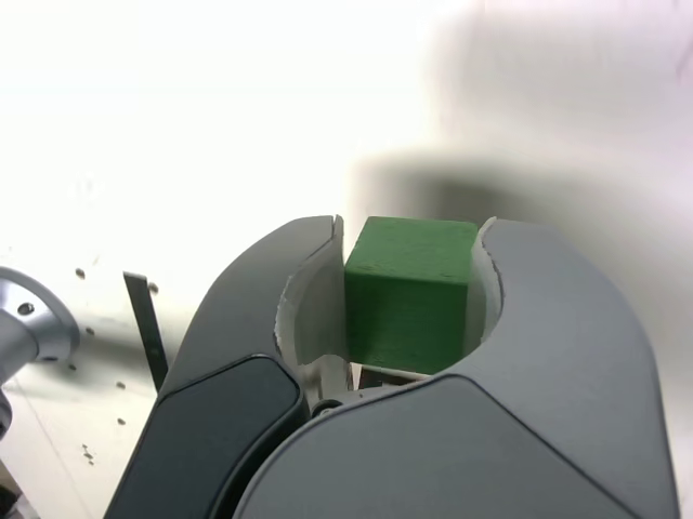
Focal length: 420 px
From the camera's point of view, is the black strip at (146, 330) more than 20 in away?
No
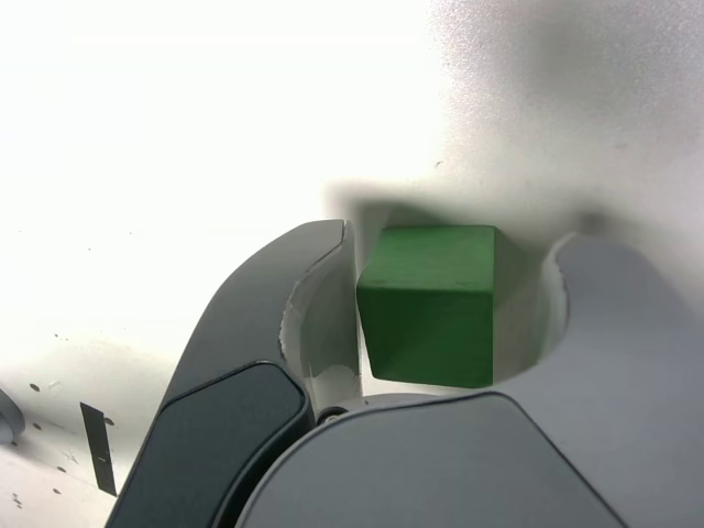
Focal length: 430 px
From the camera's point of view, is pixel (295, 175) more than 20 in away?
No
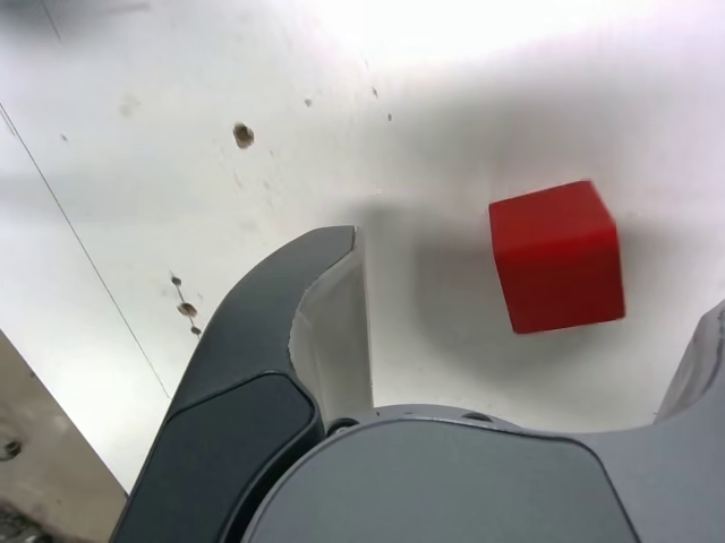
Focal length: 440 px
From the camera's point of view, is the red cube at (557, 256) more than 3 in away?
Yes
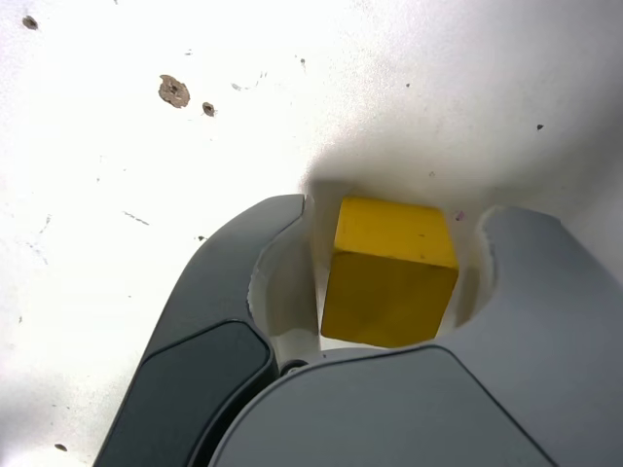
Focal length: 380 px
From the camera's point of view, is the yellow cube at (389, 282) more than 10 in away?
No
